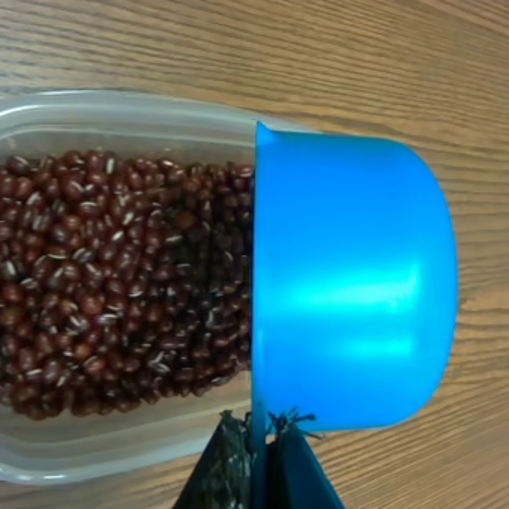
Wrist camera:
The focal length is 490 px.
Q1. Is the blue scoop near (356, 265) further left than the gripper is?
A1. No.

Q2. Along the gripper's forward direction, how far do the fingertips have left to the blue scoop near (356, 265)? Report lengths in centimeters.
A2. 1.7 centimeters.

